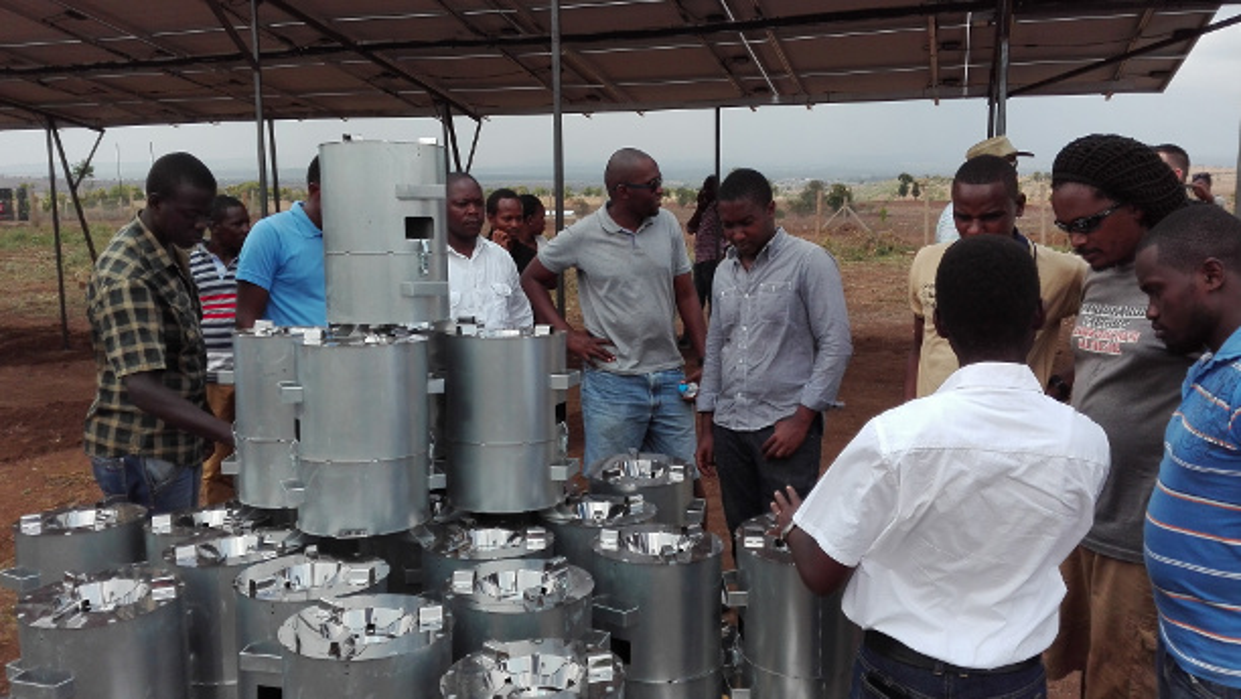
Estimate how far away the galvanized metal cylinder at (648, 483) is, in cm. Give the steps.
Endpoints: (585, 476), (687, 519)
Actual size ≈ 33.3 cm
Apparent size = √((687 - 585)² + (519 - 476)²) = 111 px
Focal length ≈ 920 px
Distance = focal length × actual size / apparent size = 920 × 33.3 / 111 = 276.0 cm
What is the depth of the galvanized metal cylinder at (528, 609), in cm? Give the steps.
Endpoints: (451, 611), (593, 587)
Actual size ≈ 30.6 cm
Apparent size = √((593 - 451)² + (611 - 587)²) = 144 px
Distance = focal length × actual size / apparent size = 920 × 30.6 / 144 = 195.5 cm
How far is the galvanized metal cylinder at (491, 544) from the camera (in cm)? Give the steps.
Endpoints: (419, 580), (554, 537)
Actual size ≈ 34.1 cm
Apparent size = √((554 - 419)² + (580 - 537)²) = 142 px
Distance = focal length × actual size / apparent size = 920 × 34.1 / 142 = 220.9 cm
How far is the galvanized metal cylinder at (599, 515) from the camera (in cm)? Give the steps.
Endpoints: (560, 555), (636, 494)
Actual size ≈ 26.0 cm
Apparent size = √((636 - 560)² + (555 - 494)²) = 97 px
Distance = focal length × actual size / apparent size = 920 × 26.0 / 97 = 246.6 cm
